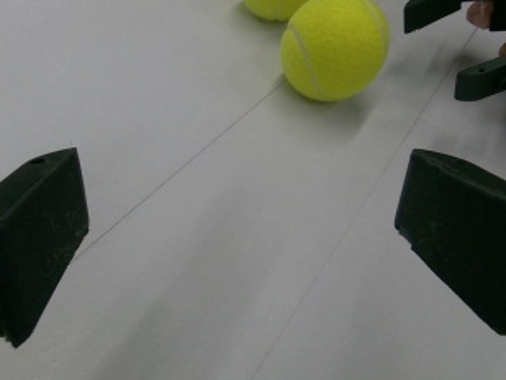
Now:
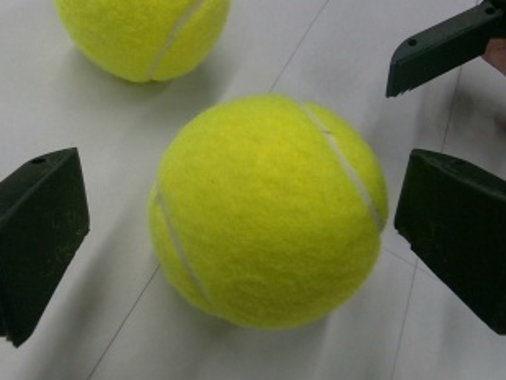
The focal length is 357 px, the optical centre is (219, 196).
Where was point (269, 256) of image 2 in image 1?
[335, 30]
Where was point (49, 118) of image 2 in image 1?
[224, 30]
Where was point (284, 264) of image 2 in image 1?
[340, 33]
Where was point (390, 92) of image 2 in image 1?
[406, 29]
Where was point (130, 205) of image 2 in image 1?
[262, 65]
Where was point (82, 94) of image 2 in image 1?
[239, 23]
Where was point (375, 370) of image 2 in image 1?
[387, 148]
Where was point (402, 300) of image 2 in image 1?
[407, 128]
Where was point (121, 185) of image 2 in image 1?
[258, 58]
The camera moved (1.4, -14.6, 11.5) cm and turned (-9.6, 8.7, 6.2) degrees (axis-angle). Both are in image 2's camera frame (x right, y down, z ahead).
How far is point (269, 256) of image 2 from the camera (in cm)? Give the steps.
Match in image 1: (335, 30)
Lens distortion: small
Corrected for the turn = (335, 30) rotated by (9.6, -8.7, -6.2) degrees = (263, -52)
Shift in y = -52 − 256 = -308 px
Pixels from centre = -52 − 196 = -248 px
Depth = (focal length × move down − pixels from centre × move ahead) / shift = (357 × (-14.6) − (-248) × 11.5) / (-308) = (-5212.2 − (-2852)) / (-308) = -2360.2 / (-308) = 7.7 cm
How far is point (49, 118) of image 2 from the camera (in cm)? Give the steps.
Match in image 1: (224, 30)
Lens distortion: small
Corrected for the turn = (224, 30) rotated by (9.6, -8.7, -6.2) degrees = (143, -49)
Shift in y = -49 − 118 = -167 px
Pixels from centre = -49 − 196 = -245 px
Depth = (focal length × move down − pixels from centre × move ahead) / shift = (357 × (-14.6) − (-245) × 11.5) / (-167) = (-5212.2 − (-2817.5)) / (-167) = -2394.7 / (-167) = 14.3 cm
